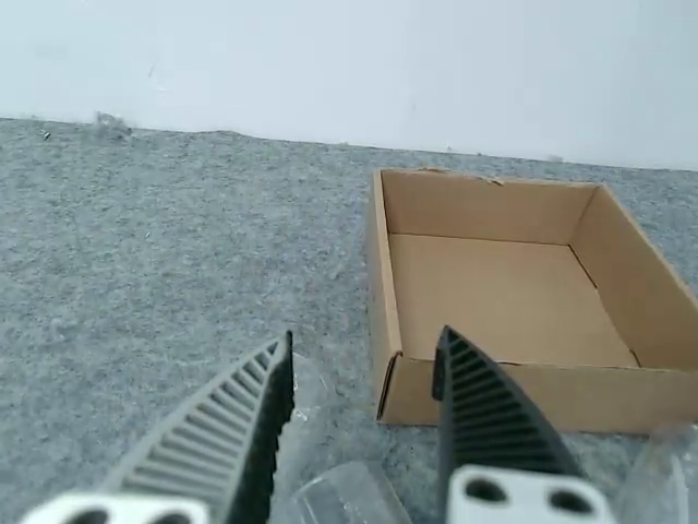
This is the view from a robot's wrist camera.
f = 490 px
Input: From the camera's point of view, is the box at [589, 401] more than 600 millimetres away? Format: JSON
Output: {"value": false}
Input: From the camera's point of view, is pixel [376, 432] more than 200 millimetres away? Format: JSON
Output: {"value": true}
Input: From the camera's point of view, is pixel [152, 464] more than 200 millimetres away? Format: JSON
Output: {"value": false}
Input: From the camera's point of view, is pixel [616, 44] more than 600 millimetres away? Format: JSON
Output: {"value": false}
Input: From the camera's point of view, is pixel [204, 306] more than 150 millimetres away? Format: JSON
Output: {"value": true}
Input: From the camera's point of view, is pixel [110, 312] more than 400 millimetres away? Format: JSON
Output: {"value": false}
